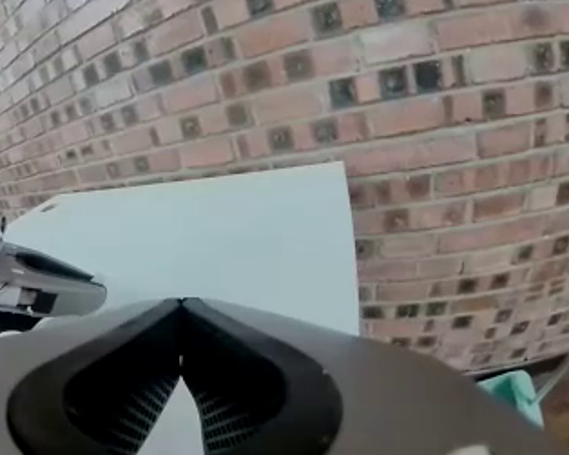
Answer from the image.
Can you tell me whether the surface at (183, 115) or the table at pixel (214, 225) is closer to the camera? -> table at pixel (214, 225)
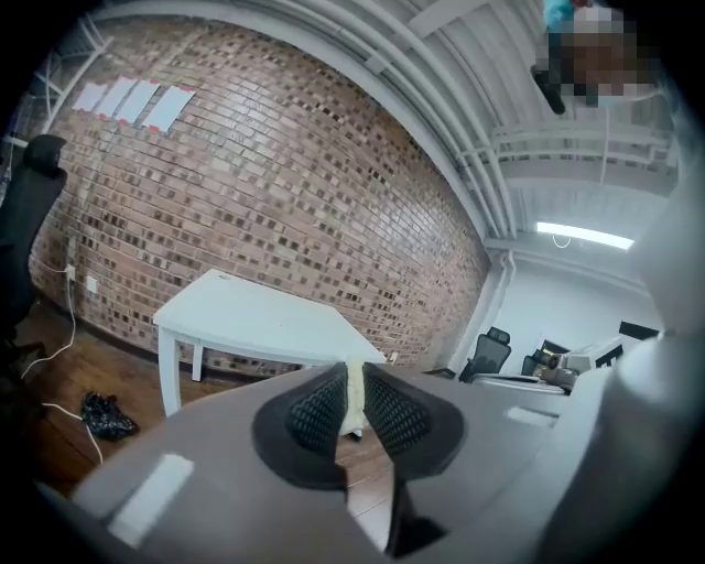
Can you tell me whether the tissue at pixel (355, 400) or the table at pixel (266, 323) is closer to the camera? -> tissue
